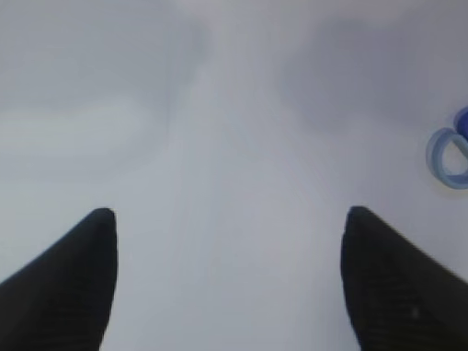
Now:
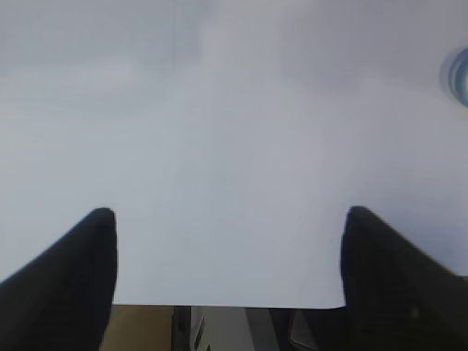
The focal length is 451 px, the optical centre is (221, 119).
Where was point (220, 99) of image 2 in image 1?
[211, 178]
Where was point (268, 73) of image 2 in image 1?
[257, 153]
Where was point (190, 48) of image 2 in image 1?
[184, 131]
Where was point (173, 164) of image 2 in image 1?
[166, 242]
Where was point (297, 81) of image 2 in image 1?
[284, 161]
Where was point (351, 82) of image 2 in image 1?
[335, 161]
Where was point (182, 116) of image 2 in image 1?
[175, 195]
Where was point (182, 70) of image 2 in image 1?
[176, 151]
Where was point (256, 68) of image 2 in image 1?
[245, 149]
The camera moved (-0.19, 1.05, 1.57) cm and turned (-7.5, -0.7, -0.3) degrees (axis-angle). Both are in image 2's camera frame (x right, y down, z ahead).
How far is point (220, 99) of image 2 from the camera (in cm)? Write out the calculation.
Same point in image 1: (211, 178)
Lens distortion: small
Corrected for the turn = (211, 178) rotated by (7.5, 0.7, 0.3) degrees = (216, 119)
Parallax in y = 119 - 99 = 20 px
Pixels from centre = 119 - 119 = 0 px
Depth = (focal length * move down - pixels from centre * move ahead) / parallax = (451 * 1.05 - 0 * 1.57) / 20 = (473.55 - 0) / 20 = 473.55 / 20 = 23.7 cm
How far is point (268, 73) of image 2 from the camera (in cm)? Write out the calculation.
Same point in image 1: (257, 153)
Lens distortion: small
Corrected for the turn = (257, 153) rotated by (7.5, 0.7, 0.3) degrees = (262, 94)
Parallax in y = 94 - 73 = 21 px
Pixels from centre = 94 - 119 = -25 px
Depth = (focal length * move down - pixels from centre * move ahead) / parallax = (451 * 1.05 - (-25) * 1.57) / 21 = (473.55 - (-39.25)) / 21 = 512.8 / 21 = 24.4 cm
